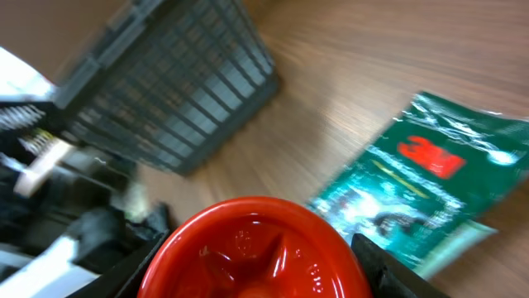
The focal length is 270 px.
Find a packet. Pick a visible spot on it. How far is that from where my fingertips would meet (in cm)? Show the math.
Where the fingertips would meet: pixel (261, 246), depth ≈ 9.5 cm
Packet: pixel (441, 165), depth ≈ 27.4 cm
Forward = object depth − fingertip depth = 27.4 − 9.5 = 17.9 cm
Right of the fingertips ≈ 18.5 cm
Down from the fingertips ≈ -1.6 cm
Straight-line distance = √(forward² + right² + down²) = √(17.9² + 18.5² + (-1.6)²) = 25.8 cm
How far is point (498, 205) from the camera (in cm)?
26.5
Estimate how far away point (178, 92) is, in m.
0.477
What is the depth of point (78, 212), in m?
2.279
